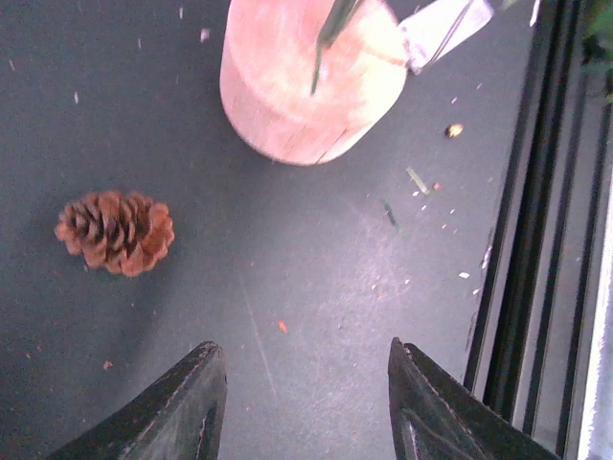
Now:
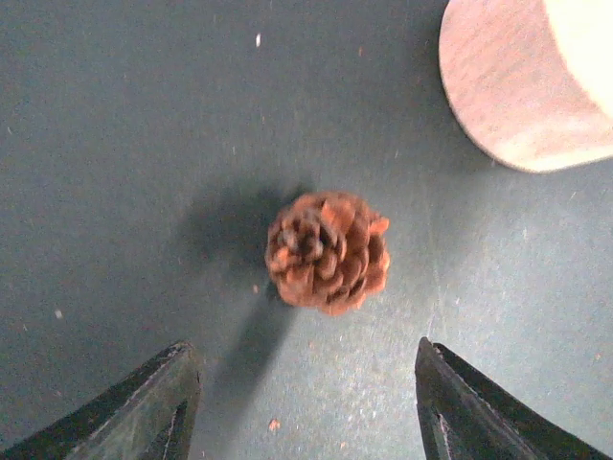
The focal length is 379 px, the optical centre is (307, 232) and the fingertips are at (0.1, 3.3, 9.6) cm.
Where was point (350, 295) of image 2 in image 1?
[127, 256]
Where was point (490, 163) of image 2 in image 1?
[271, 163]
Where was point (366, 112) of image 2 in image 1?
[166, 138]
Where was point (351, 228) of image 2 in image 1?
[120, 210]
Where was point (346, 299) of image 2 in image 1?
[127, 260]
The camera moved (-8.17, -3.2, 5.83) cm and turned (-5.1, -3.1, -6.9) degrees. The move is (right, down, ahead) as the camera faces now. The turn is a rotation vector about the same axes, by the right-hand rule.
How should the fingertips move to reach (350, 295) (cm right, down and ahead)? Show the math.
Same point in image 1: (127, 256)
Lens distortion: small
Without the rotation = (127, 256) rotated by (5.1, 3.1, 6.9) degrees = (152, 202)
Disparity in x = 152 - 350 = -198 px
Pixels from centre = 152 - 307 = -155 px
Depth = (focal length · move right - pixels from centre · move ahead) / disparity = (379 · (-8.17) - (-155) · 5.83) / (-198) = (-3096.43 - (-903.65)) / (-198) = -2192.78 / (-198) = 11.1 cm
Right of the camera = (x - centre x) · depth / focal length = (350 - 307) · 11.1 / 379 = 1.3 cm
Down from the camera = (y - centre y) · depth / focal length = (295 - 232) · 11.1 / 379 = 1.8 cm
Offset = (right, down, depth) - fingertips = (1.3, 1.8, 11.1) - (0.1, 3.3, 9.6) = (1.2, -1.5, 1.5) cm
Would closing now pinch that exact spot? no
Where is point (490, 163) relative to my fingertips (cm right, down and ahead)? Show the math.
Same point in image 1: (271, 163)
Lens distortion: small
Without the rotation = (271, 163) rotated by (5.1, 3.1, 6.9) degrees = (302, 125)
Disparity in x = 302 - 490 = -188 px
Pixels from centre = 302 - 307 = -5 px
Depth = (focal length · move right - pixels from centre · move ahead) / disparity = (379 · (-8.17) - (-5) · 5.83) / (-188) = (-3096.43 - (-29.15)) / (-188) = -3067.28 / (-188) = 16.3 cm
Right of the camera = (x - centre x) · depth / focal length = (490 - 307) · 16.3 / 379 = 7.9 cm
Down from the camera = (y - centre y) · depth / focal length = (163 - 232) · 16.3 / 379 = -3.0 cm
Offset = (right, down, depth) - fingertips = (7.9, -3.0, 16.3) - (0.1, 3.3, 9.6) = (7.8, -6.3, 6.7) cm
Would closing now pinch that exact spot? no
